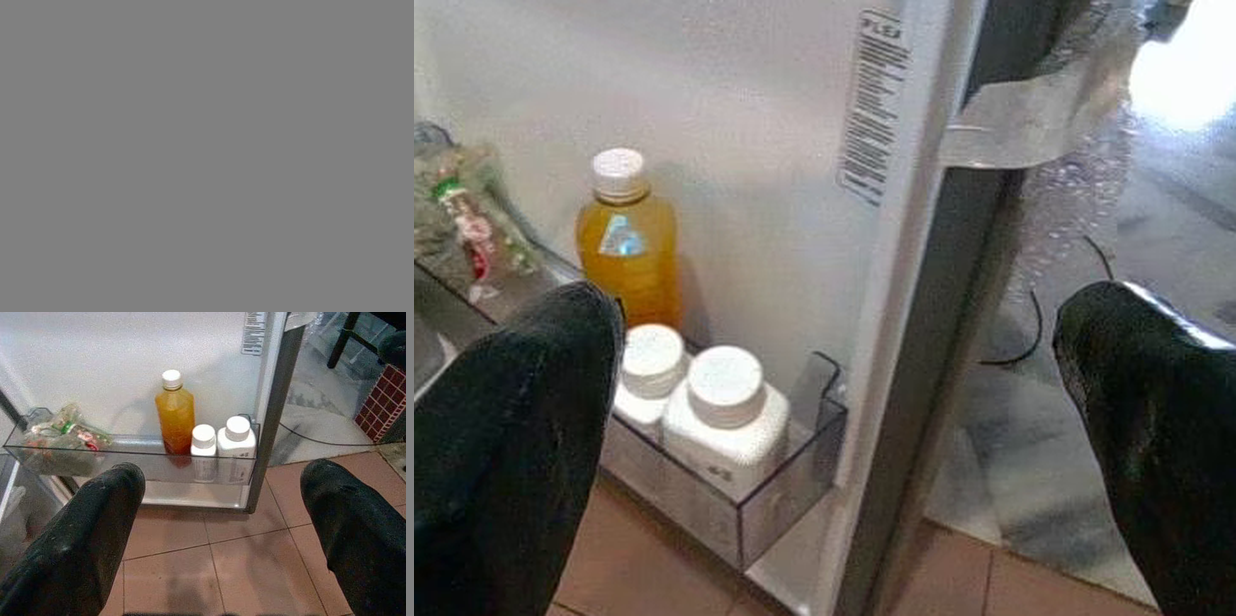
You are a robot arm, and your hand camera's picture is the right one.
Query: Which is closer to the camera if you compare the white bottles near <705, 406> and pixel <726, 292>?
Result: The white bottles near <705, 406>.
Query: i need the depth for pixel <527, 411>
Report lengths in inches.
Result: 2.6 inches.
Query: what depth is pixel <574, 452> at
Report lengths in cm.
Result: 7.9 centimetres.
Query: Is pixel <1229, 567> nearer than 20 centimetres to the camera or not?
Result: Yes.
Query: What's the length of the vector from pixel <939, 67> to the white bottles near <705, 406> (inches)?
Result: 8.3 inches.
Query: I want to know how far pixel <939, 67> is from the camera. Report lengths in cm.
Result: 28.1 centimetres.
